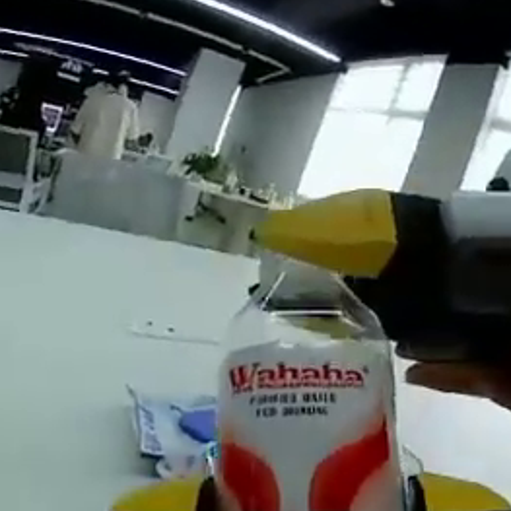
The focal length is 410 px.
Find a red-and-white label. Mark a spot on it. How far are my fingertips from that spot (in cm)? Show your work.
Where the fingertips would meet: at (303, 456), depth ≈ 12.4 cm
Red-and-white label: at (306, 414), depth ≈ 9.8 cm
Ahead = object depth − fingertip depth = 9.8 − 12.4 = -2.6 cm
Right of the fingertips ≈ 0.1 cm
Down from the fingertips ≈ -2.2 cm
Distance = √(ahead² + right² + down²) = √((-2.6)² + 0.1² + (-2.2)²) = 3.4 cm
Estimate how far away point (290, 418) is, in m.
0.098
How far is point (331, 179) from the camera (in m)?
4.353
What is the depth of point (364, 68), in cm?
423.5
